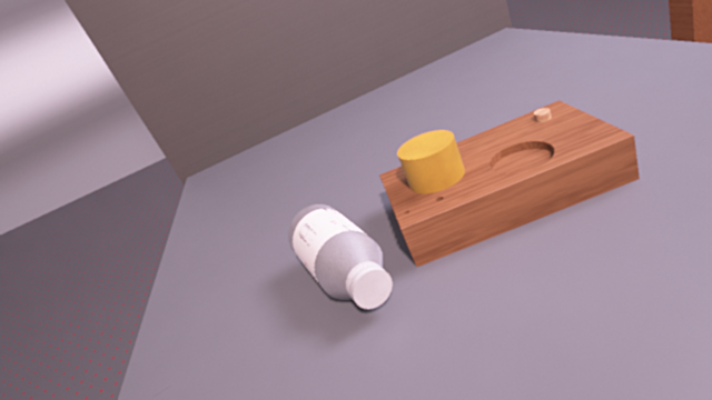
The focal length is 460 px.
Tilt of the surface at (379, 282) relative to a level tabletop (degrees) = 90°
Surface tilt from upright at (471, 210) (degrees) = 0°
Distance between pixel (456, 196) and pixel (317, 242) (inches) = 4 inches
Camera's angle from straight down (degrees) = 64°
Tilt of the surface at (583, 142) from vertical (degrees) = 90°
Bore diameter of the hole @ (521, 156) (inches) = 2 inches
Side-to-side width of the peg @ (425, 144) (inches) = 2 inches
